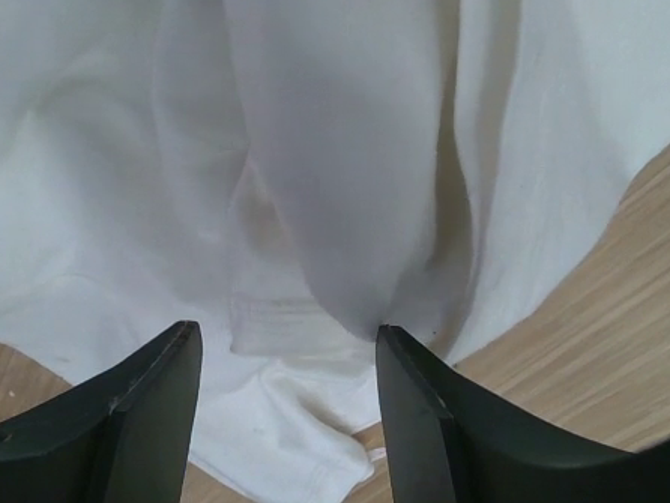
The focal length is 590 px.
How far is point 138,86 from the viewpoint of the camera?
0.590ft

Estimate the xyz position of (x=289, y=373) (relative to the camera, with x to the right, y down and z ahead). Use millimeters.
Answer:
(-19, 50, 240)

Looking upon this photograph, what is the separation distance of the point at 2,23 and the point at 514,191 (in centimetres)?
15.2

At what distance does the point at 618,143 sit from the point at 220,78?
0.361ft

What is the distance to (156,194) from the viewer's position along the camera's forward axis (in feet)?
0.664

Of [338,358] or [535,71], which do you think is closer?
[535,71]

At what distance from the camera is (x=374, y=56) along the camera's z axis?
147mm

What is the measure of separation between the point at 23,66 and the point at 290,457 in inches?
7.81

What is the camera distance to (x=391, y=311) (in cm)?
15.7

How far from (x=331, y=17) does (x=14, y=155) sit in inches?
4.73

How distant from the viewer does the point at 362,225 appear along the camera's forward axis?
159 millimetres

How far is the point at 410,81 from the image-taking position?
0.149m

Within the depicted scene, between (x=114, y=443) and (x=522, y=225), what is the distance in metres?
0.115

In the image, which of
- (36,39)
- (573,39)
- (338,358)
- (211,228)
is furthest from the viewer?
(338,358)

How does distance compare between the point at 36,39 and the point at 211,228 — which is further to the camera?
the point at 211,228

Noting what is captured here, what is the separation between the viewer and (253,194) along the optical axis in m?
0.175

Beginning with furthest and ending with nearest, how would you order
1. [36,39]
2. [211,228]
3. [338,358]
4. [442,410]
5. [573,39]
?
[338,358] → [211,228] → [36,39] → [573,39] → [442,410]

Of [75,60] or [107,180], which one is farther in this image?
[107,180]

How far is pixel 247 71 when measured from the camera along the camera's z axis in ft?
0.509

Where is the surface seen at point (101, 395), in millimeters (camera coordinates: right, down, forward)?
(-38, 24, 93)

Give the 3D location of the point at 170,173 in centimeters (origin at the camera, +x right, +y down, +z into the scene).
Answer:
(-5.5, -2.6, 19.3)

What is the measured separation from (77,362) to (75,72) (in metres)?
0.138

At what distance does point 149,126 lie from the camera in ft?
0.617
